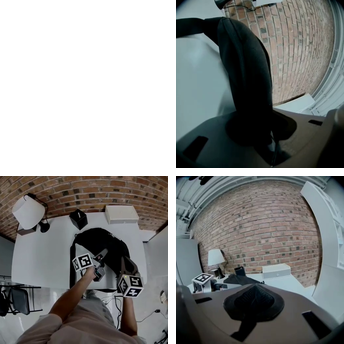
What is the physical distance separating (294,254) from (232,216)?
0.917m

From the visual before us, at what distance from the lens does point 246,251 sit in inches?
21.74

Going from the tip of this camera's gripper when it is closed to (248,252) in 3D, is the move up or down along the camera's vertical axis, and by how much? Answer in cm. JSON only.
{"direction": "up", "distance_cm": 14.4}

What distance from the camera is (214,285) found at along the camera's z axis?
0.404ft

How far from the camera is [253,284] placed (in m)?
0.099

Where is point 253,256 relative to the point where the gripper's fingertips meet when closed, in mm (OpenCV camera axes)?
(-52, -91, 451)

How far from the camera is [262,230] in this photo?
49.6 cm

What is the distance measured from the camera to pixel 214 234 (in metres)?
0.541

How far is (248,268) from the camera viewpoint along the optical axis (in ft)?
1.926

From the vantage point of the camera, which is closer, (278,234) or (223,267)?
(278,234)

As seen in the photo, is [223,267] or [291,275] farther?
[223,267]

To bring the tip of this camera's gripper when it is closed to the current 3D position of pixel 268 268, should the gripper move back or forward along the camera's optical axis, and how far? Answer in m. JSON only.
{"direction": "forward", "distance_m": 0.361}

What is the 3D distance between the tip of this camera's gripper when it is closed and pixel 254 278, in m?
0.384

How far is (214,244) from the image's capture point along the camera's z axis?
57.0 cm

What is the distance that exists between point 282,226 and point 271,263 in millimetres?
442

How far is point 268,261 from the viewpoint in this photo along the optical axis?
0.553 metres

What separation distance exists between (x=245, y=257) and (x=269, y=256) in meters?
0.275

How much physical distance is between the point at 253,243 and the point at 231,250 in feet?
0.974

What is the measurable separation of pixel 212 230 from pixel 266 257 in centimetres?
95.2

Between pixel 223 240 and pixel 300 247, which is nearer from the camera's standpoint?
pixel 300 247

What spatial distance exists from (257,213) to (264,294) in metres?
0.717

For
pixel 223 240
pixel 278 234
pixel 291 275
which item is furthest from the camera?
pixel 223 240

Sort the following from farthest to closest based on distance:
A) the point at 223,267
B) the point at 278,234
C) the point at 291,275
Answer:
the point at 223,267, the point at 278,234, the point at 291,275

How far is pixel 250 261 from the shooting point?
0.571 m

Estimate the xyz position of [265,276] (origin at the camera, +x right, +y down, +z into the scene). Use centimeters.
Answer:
(4.4, 14.3, 40.9)

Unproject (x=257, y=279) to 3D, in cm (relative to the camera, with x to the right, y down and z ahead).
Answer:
(-2.1, 17.7, 43.9)

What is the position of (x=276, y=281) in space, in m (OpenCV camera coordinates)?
(0.125, 0.169, 0.362)
